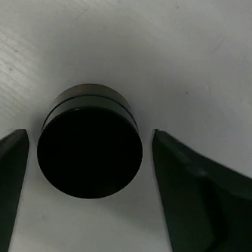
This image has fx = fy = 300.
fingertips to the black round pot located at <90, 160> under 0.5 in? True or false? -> False.
